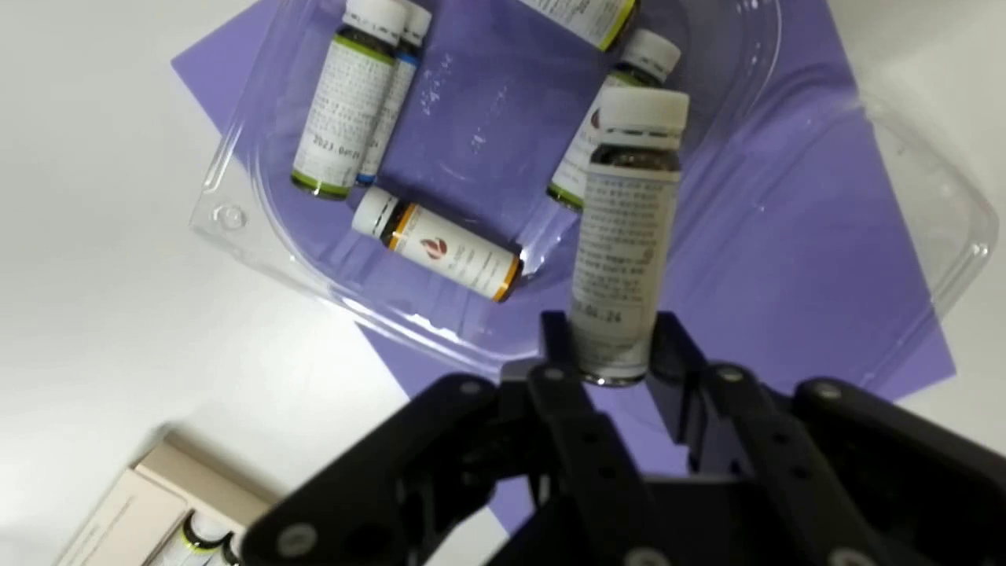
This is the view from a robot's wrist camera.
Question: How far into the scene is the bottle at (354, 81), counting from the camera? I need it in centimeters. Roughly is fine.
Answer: 22 centimeters

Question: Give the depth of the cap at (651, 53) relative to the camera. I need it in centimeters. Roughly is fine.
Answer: 23 centimeters

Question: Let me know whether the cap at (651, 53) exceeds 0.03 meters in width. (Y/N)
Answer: N

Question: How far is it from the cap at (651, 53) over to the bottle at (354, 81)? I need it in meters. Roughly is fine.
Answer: 0.12 meters

